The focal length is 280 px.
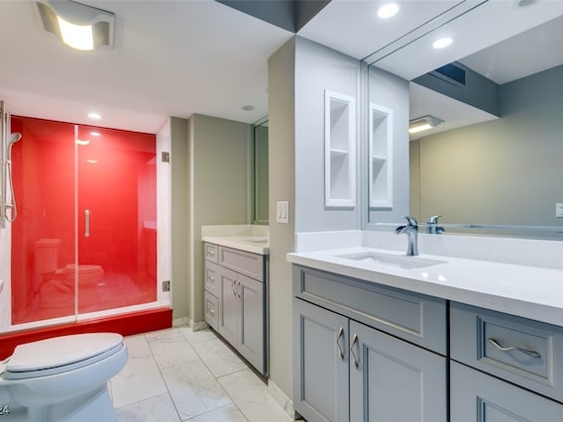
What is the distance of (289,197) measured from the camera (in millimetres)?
1565

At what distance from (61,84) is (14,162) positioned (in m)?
1.20

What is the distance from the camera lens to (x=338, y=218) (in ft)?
5.58

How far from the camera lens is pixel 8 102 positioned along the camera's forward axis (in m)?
2.31

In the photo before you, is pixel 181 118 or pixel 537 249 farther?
pixel 181 118

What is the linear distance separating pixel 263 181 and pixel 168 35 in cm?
158

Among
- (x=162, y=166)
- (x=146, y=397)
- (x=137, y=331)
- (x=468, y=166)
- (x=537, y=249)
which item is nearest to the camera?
(x=537, y=249)

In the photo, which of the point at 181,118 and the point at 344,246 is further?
the point at 181,118

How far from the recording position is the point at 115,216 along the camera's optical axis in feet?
10.4

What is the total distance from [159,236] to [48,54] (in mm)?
2007

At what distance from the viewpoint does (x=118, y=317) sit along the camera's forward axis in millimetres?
2572

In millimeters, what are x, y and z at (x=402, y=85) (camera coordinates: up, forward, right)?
(775, 1784, 747)

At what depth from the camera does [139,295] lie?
3.18m

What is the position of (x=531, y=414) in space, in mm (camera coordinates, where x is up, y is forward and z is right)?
(-488, 704, 598)

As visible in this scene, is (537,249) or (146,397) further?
(146,397)

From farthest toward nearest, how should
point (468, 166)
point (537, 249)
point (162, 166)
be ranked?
point (162, 166) → point (468, 166) → point (537, 249)

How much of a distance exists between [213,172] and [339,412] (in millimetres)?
2216

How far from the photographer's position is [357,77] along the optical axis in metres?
1.80

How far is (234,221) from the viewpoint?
2937 mm

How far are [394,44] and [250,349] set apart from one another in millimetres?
2091

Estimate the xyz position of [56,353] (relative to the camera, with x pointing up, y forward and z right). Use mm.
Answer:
(-667, 1285, -1058)

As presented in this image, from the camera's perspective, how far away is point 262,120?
290cm

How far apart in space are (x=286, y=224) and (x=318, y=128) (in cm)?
58
